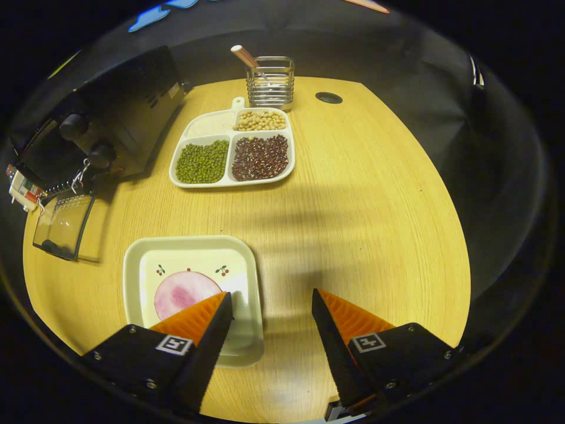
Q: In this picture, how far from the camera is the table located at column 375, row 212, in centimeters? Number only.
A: 19.2
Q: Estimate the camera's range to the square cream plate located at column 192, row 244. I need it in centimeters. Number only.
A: 16.6
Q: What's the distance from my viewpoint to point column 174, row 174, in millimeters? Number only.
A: 196
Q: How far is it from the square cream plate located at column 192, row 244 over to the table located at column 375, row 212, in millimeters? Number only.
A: 196
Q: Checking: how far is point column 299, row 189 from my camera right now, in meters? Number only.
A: 0.202
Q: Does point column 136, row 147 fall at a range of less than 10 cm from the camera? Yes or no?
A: no
